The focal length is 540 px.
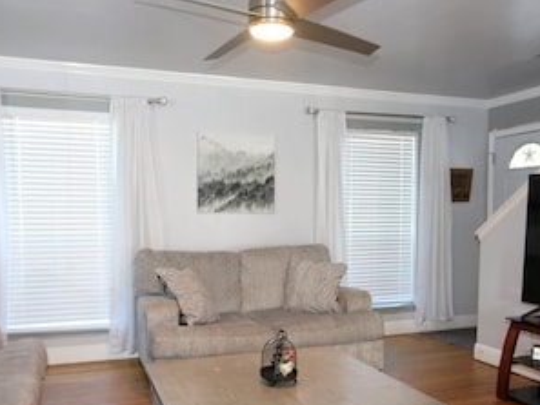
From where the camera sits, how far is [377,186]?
5378 millimetres

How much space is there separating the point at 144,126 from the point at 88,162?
21.7 inches

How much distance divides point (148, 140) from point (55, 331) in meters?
1.74

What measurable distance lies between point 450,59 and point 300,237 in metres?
1.98

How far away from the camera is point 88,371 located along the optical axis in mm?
4193

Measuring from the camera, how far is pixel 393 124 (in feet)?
17.7

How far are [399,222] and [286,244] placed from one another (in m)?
1.27

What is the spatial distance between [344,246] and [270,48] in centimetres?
205

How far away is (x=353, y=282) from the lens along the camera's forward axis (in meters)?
5.29

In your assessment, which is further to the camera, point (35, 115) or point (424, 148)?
point (424, 148)

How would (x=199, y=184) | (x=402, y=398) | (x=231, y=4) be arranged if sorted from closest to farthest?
(x=402, y=398)
(x=231, y=4)
(x=199, y=184)

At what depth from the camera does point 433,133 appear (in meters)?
5.42

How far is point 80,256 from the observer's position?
14.7 ft

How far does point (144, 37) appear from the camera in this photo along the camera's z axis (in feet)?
12.1

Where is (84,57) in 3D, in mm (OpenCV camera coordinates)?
(-1398, -1089, 4204)

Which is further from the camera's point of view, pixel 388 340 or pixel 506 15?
pixel 388 340

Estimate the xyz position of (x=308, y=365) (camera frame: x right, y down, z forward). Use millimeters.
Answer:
(202, 855, 2752)

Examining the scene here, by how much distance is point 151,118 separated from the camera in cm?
459

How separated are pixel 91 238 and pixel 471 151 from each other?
3.94m

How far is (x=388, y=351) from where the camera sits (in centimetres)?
473

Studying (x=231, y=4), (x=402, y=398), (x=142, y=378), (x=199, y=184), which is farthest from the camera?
(x=199, y=184)

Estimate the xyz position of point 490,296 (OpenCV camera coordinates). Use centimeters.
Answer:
(182, 79, 438)

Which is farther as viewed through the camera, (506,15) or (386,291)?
(386,291)
